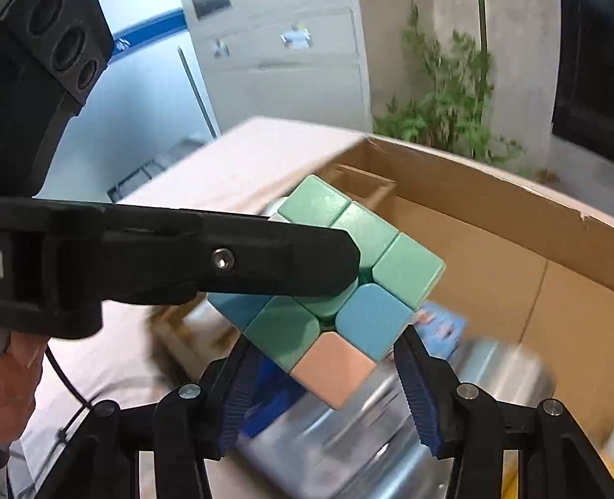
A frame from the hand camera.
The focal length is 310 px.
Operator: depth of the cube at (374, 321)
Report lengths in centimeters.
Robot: 10.0
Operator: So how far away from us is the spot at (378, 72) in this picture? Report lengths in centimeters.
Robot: 69.7
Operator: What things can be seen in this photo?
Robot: A black gripper, a puzzle cube, a cardboard box with silvery and blue items in it, a pale table, a plant, a cabinet and part of a hand.
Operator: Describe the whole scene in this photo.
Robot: A black gripper holds a puzzle cube with green, blue and orange pieces above an open cardboard box of assorted items, some of them silvery and blurred. The box sits on a pale surface, and part of a hand shows at the left edge. Behind it are a light-coloured cabinet with drawers and a leafy green plant.
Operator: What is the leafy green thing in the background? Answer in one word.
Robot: Plant
